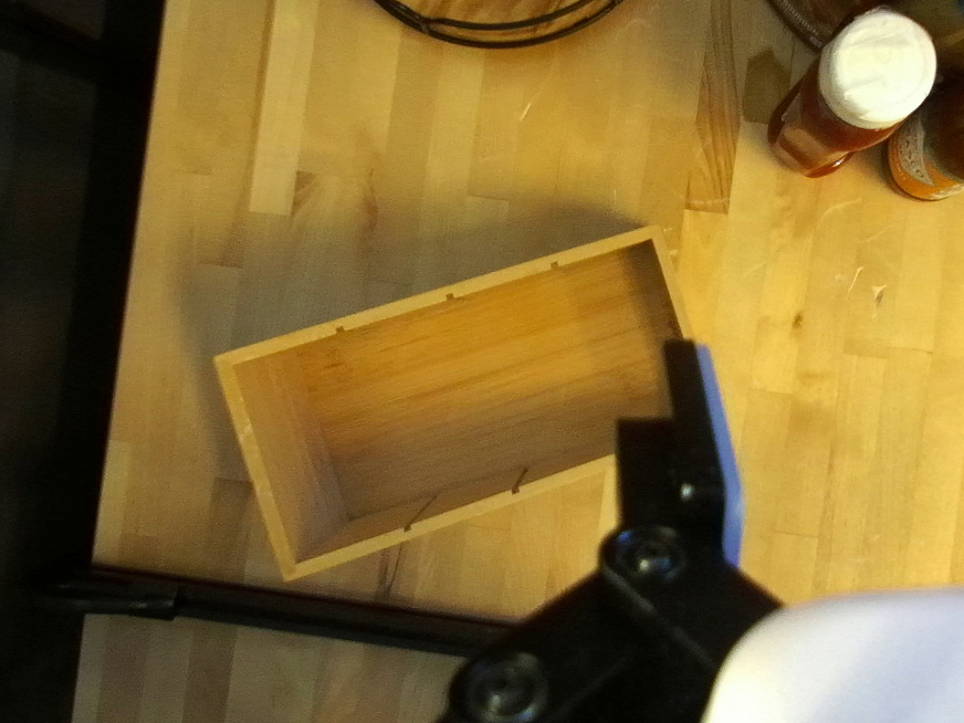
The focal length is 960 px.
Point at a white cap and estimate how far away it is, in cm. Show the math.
Position in the image: (878, 57)
Edge pixels: (835, 112), (921, 26)
Apparent span = √((921 - 835)² + (112 - 26)²) = 122 px
Real span ≈ 5.8 cm
Depth = focal length · real span / apparent span = 960 · 5.8 / 122 = 45.6 cm
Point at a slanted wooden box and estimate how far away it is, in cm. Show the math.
Position in the image: (422, 409)
Edge pixels: (248, 469), (682, 333)
Apparent span = √((682 - 248)² + (469 - 333)²) = 455 px
Real span ≈ 26.8 cm
Depth = focal length · real span / apparent span = 960 · 26.8 / 455 = 56.5 cm
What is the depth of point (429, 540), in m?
0.62
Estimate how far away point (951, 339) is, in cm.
61.0
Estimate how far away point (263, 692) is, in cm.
62.3
